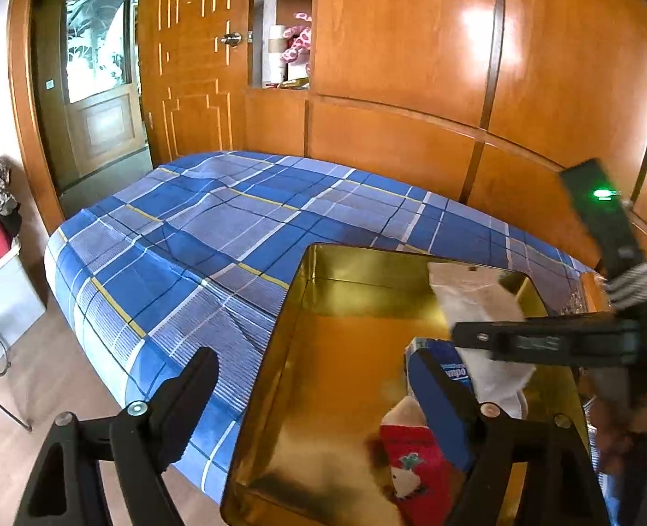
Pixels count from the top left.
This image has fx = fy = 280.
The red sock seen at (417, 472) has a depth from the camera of 0.141 meters.
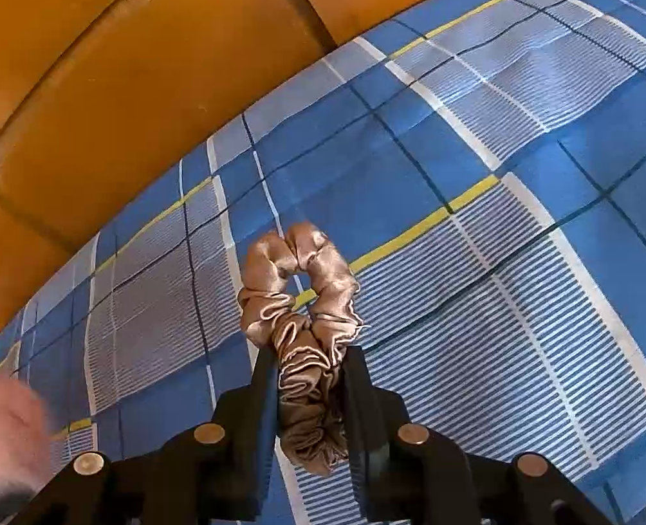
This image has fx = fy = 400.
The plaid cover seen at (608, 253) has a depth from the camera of 0.158 meters.
